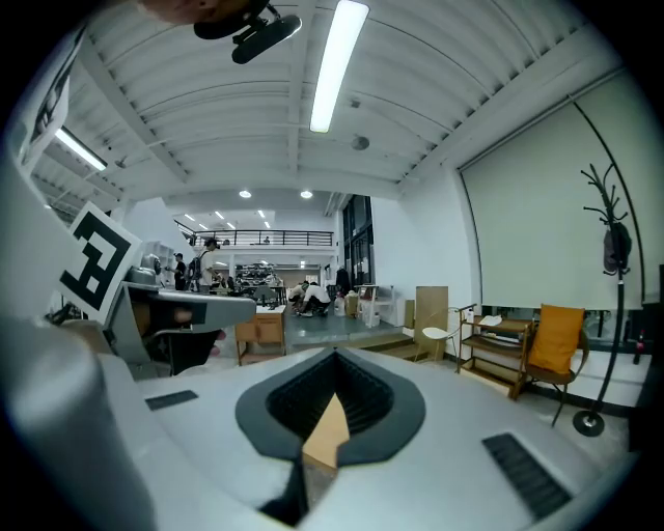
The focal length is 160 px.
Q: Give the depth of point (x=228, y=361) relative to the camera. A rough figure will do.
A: 1.8 m
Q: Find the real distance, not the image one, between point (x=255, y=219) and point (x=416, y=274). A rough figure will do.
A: 4.7 m
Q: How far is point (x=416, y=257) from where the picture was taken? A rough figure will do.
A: 2.4 m
